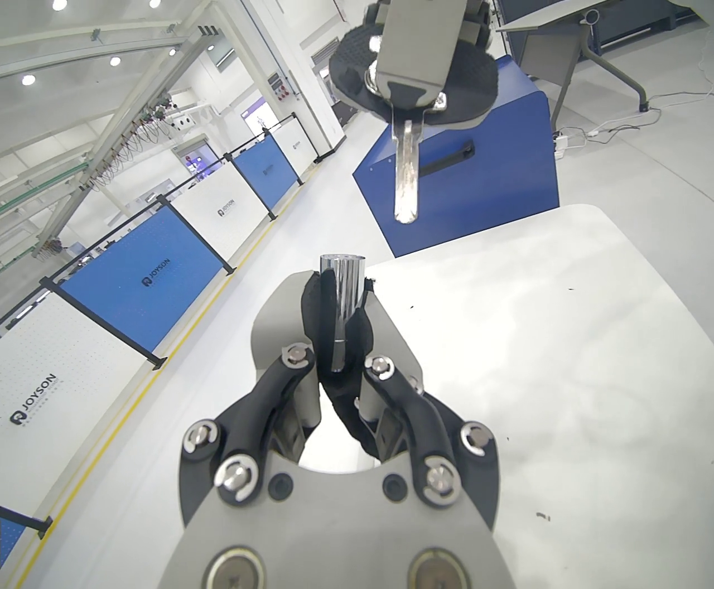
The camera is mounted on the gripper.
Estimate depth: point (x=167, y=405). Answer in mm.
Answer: 1973 mm
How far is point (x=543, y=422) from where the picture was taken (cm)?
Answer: 29.1 cm
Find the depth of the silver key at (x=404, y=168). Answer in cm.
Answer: 8.6 cm
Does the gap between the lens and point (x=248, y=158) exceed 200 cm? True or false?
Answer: True
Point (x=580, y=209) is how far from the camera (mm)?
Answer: 486 mm
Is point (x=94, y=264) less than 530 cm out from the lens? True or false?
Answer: True
